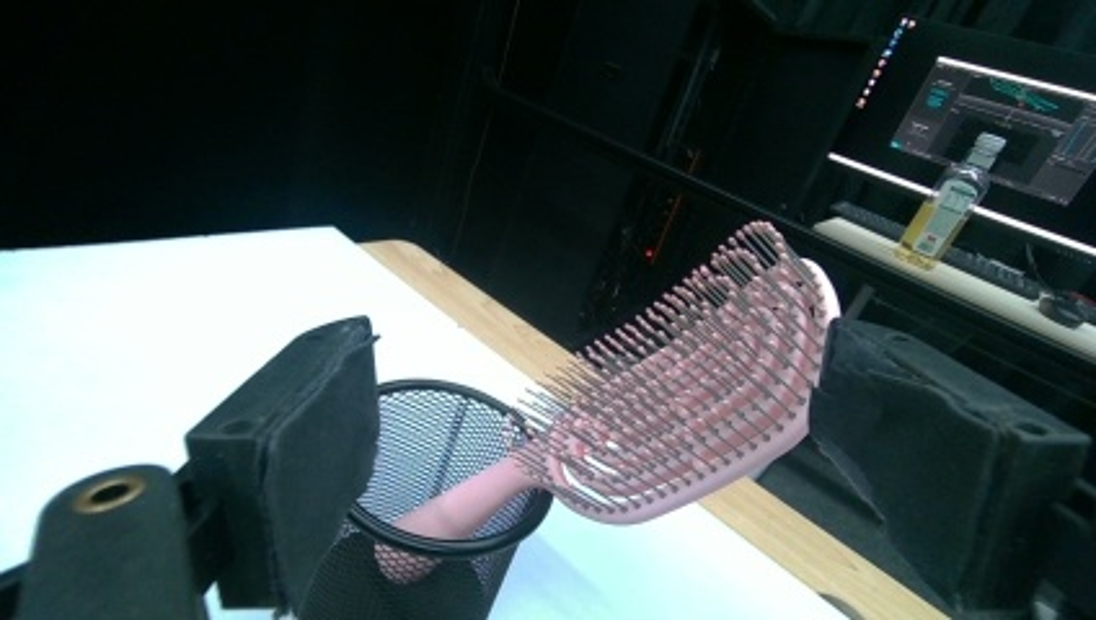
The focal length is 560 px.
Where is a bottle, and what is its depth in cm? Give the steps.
Position in the image: (960, 187)
Edge pixels: (936, 188), (970, 211)
Size in the image = √((970 − 936)² + (211 − 188)²) = 41 px
True size ≈ 6.7 cm
Depth = focal length × true size ÷ size in the image = 560 × 6.7 ÷ 41 = 91.5 cm
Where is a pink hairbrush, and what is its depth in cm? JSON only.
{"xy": [668, 414], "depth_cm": 18.3}
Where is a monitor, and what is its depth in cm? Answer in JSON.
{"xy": [960, 83], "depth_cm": 120.0}
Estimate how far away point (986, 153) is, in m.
0.955
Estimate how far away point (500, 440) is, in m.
0.248
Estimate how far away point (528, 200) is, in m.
1.447
